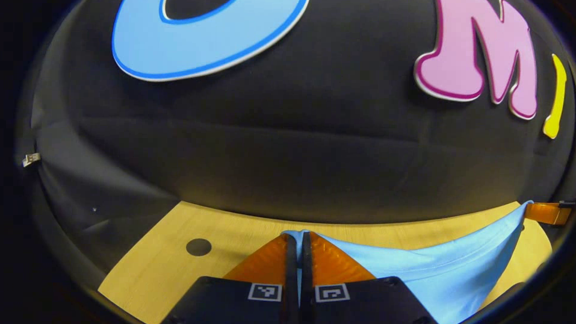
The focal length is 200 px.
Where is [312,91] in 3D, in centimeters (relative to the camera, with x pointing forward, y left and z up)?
(17.7, -2.3, 7.8)

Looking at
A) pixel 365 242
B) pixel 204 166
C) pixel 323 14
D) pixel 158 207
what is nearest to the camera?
pixel 323 14

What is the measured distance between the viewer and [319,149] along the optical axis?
0.224 metres

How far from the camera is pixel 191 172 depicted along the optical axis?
0.310 m

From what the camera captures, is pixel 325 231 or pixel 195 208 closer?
pixel 325 231

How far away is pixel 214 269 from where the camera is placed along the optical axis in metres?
0.290

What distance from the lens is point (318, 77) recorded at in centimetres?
16.7

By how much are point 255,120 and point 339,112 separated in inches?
3.63

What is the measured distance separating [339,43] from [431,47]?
0.103 meters

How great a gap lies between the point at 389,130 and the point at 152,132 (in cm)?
32.7

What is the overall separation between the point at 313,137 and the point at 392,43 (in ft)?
0.477

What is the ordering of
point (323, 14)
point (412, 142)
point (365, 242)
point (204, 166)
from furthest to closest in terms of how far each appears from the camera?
point (365, 242)
point (204, 166)
point (412, 142)
point (323, 14)

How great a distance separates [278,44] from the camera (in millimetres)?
150

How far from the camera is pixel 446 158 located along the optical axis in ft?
0.670

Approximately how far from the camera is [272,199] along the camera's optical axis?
1.092ft

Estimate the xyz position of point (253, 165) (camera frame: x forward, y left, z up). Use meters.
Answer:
(0.265, 0.049, -0.007)

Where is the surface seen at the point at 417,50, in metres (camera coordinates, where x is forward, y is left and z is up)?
(0.129, -0.129, 0.124)

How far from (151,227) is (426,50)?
62.9 centimetres

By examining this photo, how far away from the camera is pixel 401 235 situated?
338 millimetres

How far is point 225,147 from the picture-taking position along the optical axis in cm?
24.4

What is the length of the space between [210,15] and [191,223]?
0.463 meters

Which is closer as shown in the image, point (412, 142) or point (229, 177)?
point (412, 142)
